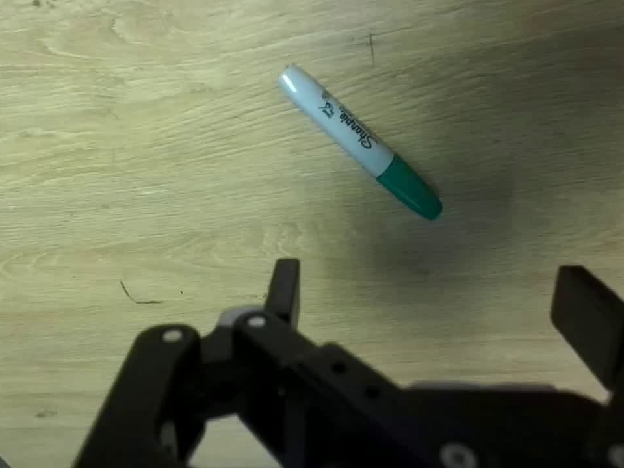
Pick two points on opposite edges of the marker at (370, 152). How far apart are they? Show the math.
Real size ~ 14.2 cm
Endpoints: (282, 72), (440, 215)
Size in pixels = sqrt((440 - 282)**2 + (215 - 72)**2) = 213 px
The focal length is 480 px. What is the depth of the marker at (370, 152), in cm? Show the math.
Distance = focal length * real size / size in pixels = 480 * 14.2 / 213 = 32.0 cm
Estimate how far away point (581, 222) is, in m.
0.333
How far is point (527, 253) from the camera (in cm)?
35.2
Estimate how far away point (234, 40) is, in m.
0.284
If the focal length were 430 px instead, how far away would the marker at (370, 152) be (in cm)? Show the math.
Distance = focal length * real size / size in pixels = 430 * 14.2 / 213 = 28.7 cm
